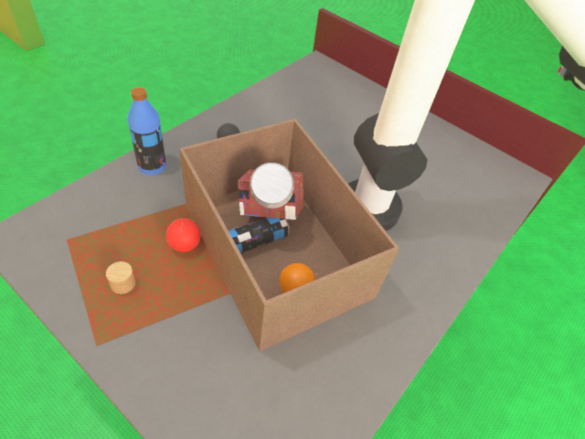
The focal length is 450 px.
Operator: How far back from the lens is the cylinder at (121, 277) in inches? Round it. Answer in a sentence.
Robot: That's 33 in.
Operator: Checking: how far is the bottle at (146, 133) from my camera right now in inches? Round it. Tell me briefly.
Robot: Looks like 38 in.
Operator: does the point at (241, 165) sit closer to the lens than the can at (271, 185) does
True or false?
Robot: False.
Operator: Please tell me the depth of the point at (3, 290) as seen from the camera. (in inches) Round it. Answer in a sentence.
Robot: That's 61 in.
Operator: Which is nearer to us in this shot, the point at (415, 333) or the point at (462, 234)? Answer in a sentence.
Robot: That's the point at (415, 333).
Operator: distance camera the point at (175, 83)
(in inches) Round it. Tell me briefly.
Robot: 95 in, roughly.
